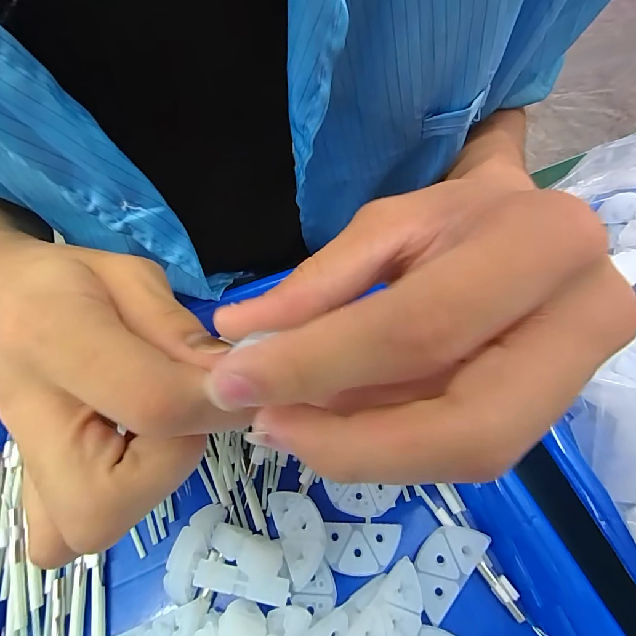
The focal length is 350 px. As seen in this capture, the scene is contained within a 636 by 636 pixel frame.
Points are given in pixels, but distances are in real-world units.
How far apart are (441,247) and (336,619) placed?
0.478 ft

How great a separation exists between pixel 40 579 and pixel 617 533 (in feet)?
0.801

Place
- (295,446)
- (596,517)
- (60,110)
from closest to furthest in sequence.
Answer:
(295,446), (60,110), (596,517)

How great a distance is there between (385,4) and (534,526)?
0.221 meters

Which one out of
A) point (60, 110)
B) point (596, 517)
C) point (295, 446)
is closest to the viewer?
point (295, 446)

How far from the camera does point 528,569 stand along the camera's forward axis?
0.144 metres

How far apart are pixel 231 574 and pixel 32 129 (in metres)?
0.185

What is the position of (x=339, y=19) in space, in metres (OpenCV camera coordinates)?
(0.008, -0.110, 0.131)

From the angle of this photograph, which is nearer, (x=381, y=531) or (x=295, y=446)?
(x=295, y=446)

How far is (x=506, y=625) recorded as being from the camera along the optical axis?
0.469 ft

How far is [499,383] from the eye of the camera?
75mm

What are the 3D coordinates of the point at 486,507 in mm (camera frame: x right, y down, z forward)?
(75, 85, 158)

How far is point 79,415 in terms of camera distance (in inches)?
3.99

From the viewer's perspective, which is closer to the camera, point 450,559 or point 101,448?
point 101,448

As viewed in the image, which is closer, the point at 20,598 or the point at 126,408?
the point at 126,408

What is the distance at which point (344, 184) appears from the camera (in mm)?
211

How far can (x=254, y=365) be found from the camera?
0.076 meters

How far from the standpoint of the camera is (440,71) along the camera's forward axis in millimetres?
165

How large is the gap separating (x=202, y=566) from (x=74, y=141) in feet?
0.575

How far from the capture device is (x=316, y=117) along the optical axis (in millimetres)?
155

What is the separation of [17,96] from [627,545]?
0.895 ft

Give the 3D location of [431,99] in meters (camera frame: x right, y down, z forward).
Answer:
(0.056, -0.108, 0.176)

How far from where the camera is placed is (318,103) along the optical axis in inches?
5.90
